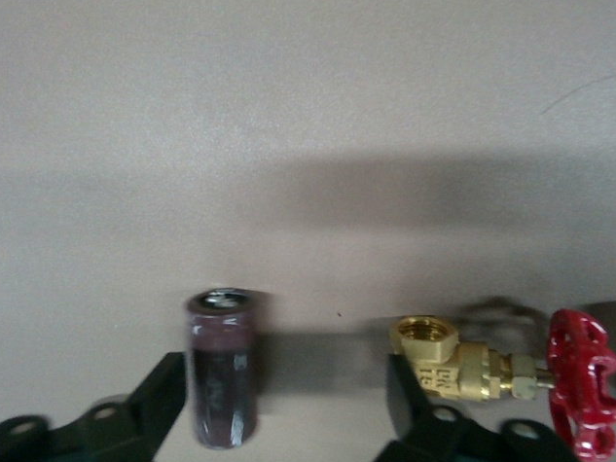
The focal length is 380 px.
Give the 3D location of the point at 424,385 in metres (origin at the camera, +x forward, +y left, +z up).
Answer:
(0.146, -0.046, -0.061)

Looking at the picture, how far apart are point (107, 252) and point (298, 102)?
0.367ft

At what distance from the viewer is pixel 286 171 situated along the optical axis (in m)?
0.160

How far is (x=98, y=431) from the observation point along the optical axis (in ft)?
0.324

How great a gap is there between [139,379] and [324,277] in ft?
0.355

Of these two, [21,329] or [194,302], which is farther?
[21,329]

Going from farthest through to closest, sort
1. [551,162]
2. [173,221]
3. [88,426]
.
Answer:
[173,221]
[551,162]
[88,426]

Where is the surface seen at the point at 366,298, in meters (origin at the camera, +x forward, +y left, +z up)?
(0.165, -0.026, -0.030)

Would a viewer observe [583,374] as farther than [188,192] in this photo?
No

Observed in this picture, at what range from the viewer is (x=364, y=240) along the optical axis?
0.161 m

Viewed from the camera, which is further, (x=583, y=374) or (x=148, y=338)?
(x=148, y=338)

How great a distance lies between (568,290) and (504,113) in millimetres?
78

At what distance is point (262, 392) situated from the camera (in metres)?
0.180

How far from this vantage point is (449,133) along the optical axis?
0.149m

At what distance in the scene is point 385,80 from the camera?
5.85 inches

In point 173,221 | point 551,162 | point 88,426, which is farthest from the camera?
point 173,221

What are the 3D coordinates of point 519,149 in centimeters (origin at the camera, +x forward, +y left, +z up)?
(14.7, -8.3, 3.2)

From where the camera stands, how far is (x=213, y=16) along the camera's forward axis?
15.2 centimetres

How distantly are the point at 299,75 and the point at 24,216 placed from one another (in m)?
0.145

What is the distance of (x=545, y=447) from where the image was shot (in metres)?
0.091

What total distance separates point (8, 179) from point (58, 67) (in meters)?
0.058

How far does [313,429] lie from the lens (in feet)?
0.592

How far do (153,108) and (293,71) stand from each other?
0.204 feet
